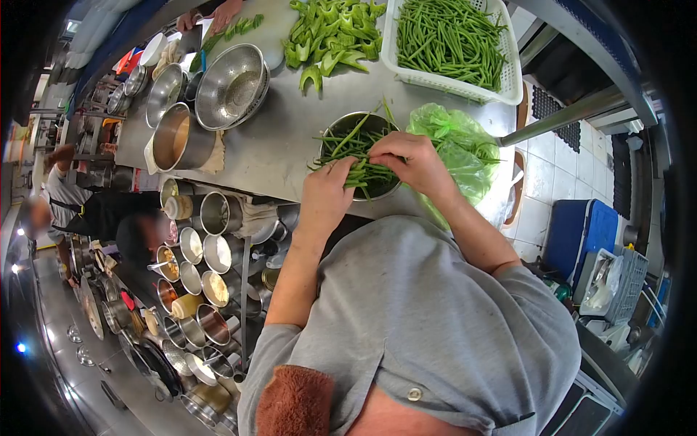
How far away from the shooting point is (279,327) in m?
0.336

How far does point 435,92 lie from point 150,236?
105.1 cm

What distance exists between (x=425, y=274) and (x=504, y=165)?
1.151ft

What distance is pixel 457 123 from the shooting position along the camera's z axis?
1.224 feet

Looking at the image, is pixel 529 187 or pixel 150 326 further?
pixel 529 187

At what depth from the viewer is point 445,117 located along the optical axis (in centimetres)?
38.5

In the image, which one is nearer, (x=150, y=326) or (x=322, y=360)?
(x=322, y=360)

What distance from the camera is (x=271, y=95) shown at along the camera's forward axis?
0.491m

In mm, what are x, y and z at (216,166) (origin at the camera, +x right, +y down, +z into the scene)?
(-341, -151, 544)

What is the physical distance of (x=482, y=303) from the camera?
0.178m

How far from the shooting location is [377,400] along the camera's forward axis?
0.450ft

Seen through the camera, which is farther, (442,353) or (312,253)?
(312,253)

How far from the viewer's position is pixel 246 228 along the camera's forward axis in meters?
0.590

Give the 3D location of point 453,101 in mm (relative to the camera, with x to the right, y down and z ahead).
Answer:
(263, -272, 405)

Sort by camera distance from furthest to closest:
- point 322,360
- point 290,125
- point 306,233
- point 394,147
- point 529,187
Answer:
point 529,187 > point 290,125 > point 306,233 > point 394,147 > point 322,360

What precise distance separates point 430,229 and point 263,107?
1.599 feet

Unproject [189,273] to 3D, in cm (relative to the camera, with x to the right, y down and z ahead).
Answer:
(-51.6, 18.6, 63.1)

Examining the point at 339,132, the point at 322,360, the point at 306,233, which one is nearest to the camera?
the point at 322,360

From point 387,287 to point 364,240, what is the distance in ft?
0.416

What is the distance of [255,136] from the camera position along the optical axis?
0.514 metres

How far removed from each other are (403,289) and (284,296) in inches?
8.13

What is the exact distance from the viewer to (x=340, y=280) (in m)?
0.305

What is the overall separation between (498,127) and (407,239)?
1.177 ft
